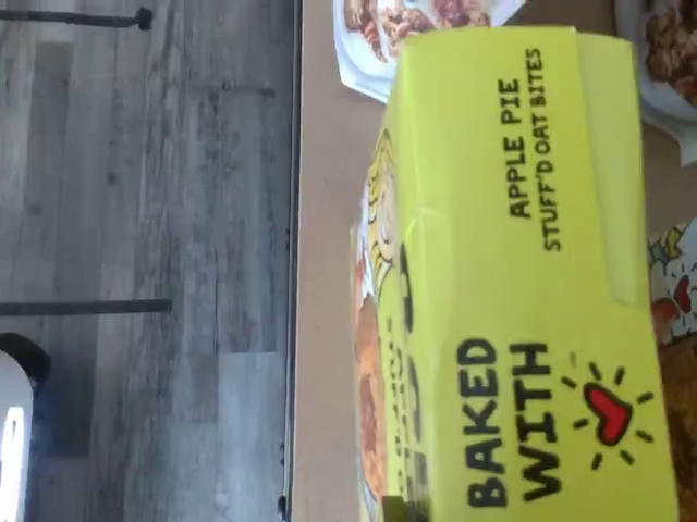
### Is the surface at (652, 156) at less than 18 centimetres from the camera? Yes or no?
no

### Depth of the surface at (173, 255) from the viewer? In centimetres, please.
99.6

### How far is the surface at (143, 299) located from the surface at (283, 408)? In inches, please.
10.4

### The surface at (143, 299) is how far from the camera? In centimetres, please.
97.7

